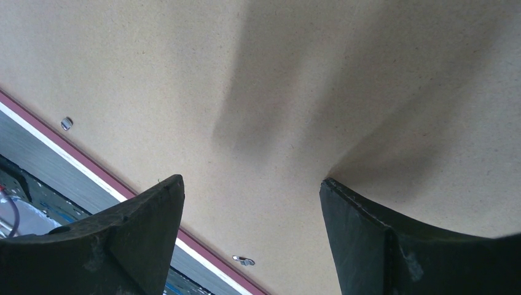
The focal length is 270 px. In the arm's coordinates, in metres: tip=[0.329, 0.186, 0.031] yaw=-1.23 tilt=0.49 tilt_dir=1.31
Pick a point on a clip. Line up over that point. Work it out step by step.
Clip: pixel (244, 260)
Going straight down, the gripper lands at: (263, 165)
Offset right in the image: about -0.020 m
Offset up in the image: about -0.118 m
Image right, in the arm's axes = (cos(yaw), sin(yaw)) = (cos(-1.23), sin(-1.23)) = (0.334, -0.942)
Image up, in the arm's axes = (-sin(yaw), cos(yaw)) = (0.942, 0.334)
Move = offset right * image right + offset up * image up = -0.020 * (0.334, -0.942) + (-0.118) * (0.942, 0.334) = (-0.118, -0.021) m
Target = tip + move = (0.329, 0.186) + (-0.118, -0.021) = (0.211, 0.165) m
Length of the move = sqrt((-0.118)^2 + (-0.021)^2) = 0.120 m
Lined up already (within 0.02 m)? 0.120 >= 0.02, so no
